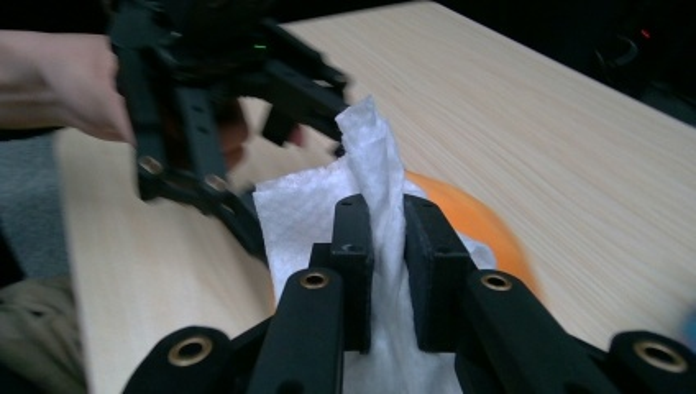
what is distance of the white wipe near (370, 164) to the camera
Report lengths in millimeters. 113 millimeters
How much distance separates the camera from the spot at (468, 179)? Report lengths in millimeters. 321 millimeters
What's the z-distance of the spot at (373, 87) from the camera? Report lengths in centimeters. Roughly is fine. 42 centimeters
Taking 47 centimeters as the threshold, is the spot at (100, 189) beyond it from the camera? No
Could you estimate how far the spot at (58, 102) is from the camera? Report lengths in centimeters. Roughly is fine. 20 centimeters
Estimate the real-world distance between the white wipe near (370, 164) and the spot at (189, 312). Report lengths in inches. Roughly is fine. 7 inches
